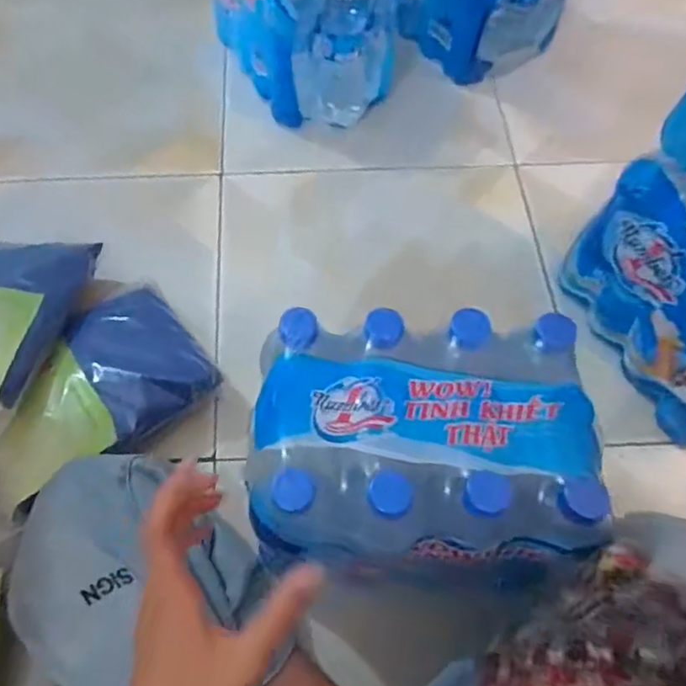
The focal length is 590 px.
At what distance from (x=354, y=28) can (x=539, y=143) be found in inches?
13.07

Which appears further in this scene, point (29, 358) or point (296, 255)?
point (296, 255)

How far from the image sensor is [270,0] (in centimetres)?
70.7

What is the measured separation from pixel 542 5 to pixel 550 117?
146 mm

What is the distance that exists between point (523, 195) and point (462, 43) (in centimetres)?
24.2

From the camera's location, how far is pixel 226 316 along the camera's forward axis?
2.285 feet

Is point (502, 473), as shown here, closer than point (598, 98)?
Yes

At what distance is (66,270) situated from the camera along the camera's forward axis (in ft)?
2.08

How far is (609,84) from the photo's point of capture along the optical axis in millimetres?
859

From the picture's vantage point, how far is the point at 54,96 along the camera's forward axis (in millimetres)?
910

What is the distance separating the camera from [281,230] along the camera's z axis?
748mm

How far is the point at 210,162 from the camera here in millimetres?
800

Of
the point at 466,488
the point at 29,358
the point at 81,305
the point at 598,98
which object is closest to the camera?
the point at 466,488

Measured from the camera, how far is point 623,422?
0.69 meters

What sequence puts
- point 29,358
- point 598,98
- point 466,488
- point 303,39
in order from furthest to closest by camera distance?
point 598,98 → point 303,39 → point 29,358 → point 466,488

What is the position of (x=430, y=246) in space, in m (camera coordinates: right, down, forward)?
(0.106, -0.120, 0.753)

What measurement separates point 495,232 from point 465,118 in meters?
0.19

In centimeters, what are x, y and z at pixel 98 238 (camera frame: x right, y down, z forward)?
(-30.9, -13.0, 72.3)

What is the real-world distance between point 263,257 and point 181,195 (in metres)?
0.15

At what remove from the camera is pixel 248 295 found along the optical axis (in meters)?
0.71

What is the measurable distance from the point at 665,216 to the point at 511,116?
402 millimetres

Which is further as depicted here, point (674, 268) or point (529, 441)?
point (674, 268)

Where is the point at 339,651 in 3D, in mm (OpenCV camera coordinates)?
(-5, 273, 522)
